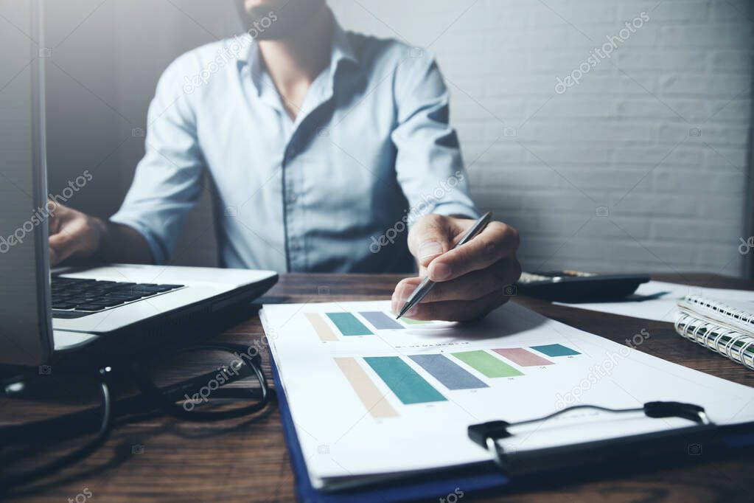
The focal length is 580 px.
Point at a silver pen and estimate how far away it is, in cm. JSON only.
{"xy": [430, 282], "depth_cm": 45.9}
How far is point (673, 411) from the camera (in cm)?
30.3
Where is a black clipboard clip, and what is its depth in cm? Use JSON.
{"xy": [599, 447], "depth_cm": 27.5}
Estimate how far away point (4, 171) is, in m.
0.30
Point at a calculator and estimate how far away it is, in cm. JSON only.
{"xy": [579, 286], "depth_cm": 59.5}
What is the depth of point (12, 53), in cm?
29.5
